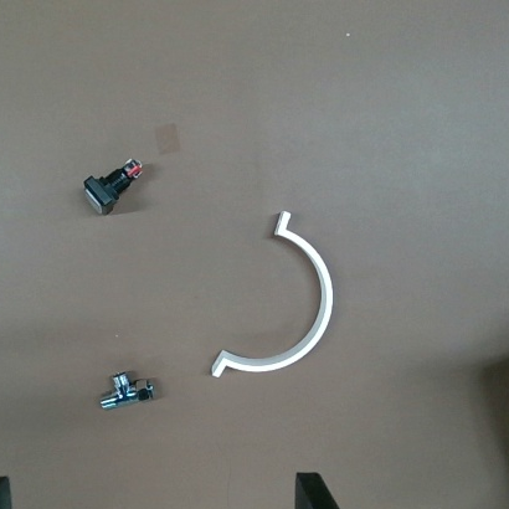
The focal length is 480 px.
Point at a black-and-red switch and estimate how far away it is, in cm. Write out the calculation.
Position in the image: (111, 189)
Edges: (88, 200), (137, 178)
Apparent span = √((137 − 88)² + (200 − 178)²) = 54 px
Physical span ≈ 5.9 cm
Depth = focal length × physical span / apparent span = 480 × 5.9 / 54 = 52.4 cm
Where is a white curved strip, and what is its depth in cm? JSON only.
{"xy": [325, 303], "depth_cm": 52.3}
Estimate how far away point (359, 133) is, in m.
0.511
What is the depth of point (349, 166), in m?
0.516
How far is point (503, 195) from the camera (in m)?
0.515
